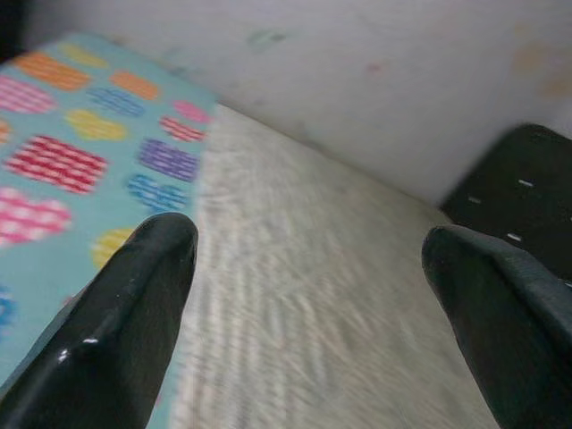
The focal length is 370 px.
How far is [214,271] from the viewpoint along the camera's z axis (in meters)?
0.665

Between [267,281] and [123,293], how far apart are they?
0.663m

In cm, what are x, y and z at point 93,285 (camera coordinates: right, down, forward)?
(-3.5, 1.3, 6.6)

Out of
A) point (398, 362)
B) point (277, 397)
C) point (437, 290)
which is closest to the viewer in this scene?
point (437, 290)

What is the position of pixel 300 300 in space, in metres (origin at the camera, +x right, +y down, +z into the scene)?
(0.025, 0.173, 0.722)

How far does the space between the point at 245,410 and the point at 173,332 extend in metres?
0.469

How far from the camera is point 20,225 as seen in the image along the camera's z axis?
53.3 centimetres

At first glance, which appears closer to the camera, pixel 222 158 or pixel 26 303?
pixel 26 303

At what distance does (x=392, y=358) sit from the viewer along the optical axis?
729mm

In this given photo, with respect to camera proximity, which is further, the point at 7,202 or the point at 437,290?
the point at 7,202

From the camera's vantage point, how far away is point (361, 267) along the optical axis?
945 millimetres

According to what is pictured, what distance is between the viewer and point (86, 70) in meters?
0.992

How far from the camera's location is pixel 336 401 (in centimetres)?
57.5

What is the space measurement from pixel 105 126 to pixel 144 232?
34.70 inches

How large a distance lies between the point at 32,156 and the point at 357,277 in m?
0.732

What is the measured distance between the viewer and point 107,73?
1.037 meters

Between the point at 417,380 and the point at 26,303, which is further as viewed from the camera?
the point at 417,380

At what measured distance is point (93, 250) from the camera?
22.19 inches

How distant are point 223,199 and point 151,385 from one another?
0.804 m

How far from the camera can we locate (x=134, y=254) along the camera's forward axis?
0.074 metres

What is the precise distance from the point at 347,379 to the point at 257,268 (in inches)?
10.36

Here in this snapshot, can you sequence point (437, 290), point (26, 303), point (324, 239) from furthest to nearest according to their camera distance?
point (324, 239), point (26, 303), point (437, 290)

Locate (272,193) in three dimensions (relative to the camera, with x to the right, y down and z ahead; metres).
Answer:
(-0.045, -0.056, 1.013)
